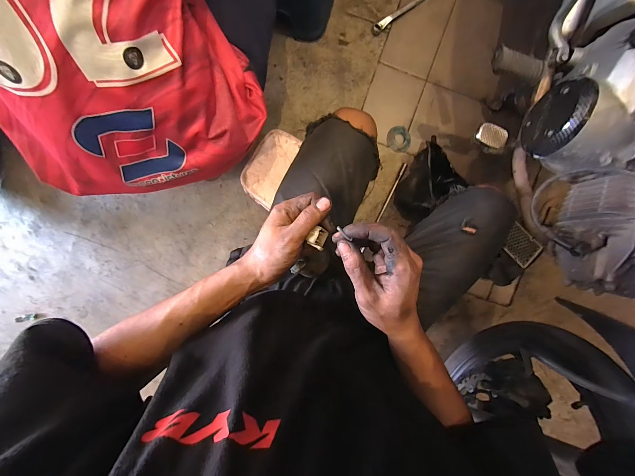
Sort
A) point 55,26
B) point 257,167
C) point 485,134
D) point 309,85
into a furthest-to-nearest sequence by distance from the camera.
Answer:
1. point 309,85
2. point 257,167
3. point 485,134
4. point 55,26

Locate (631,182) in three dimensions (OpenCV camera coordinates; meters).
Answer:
(0.495, -0.088, 0.427)

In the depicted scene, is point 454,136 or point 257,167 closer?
point 257,167

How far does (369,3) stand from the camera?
0.757 m

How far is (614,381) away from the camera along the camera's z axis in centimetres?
40.6

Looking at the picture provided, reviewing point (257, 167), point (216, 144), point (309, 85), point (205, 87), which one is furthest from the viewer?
point (309, 85)

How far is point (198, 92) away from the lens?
1.241 ft

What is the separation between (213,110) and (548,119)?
0.548 metres

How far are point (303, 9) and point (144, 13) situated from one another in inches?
20.16

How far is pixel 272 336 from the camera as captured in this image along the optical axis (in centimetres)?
27.0

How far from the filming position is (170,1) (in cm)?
32.4

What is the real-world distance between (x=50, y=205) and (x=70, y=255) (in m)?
0.152

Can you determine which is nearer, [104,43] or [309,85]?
[104,43]

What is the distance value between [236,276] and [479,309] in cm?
81.6

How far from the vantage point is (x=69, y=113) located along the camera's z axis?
33.9 centimetres

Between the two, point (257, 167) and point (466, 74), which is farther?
point (466, 74)

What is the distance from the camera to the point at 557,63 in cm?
51.2

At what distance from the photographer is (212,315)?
324 millimetres

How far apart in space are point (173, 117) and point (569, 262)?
68.9cm

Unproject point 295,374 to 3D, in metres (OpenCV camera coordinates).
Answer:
(-0.018, 0.112, 0.221)

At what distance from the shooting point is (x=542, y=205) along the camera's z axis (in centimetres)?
82.4

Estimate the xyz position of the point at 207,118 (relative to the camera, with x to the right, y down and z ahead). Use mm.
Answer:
(-168, -183, 412)

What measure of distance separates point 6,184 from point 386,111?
1092 mm
